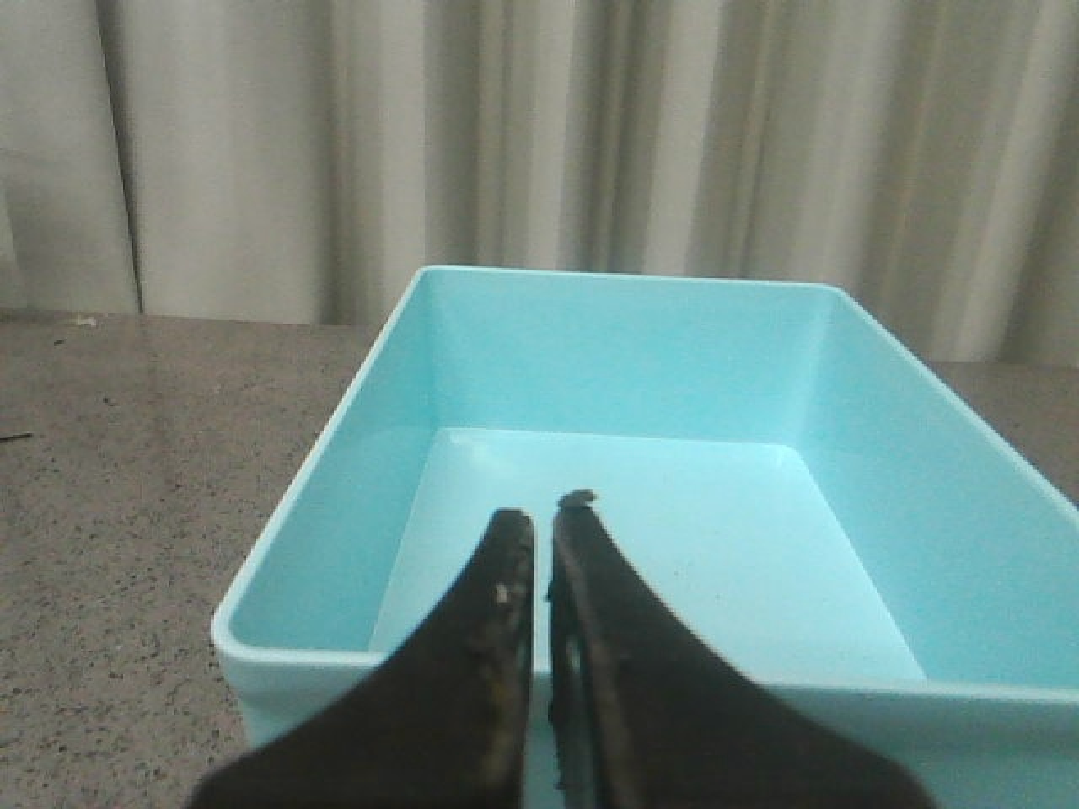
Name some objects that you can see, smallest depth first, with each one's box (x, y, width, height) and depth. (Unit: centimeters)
- light blue plastic bin: [212, 268, 867, 541], 46.5 cm
- white curtain: [0, 0, 1079, 364], 63.0 cm

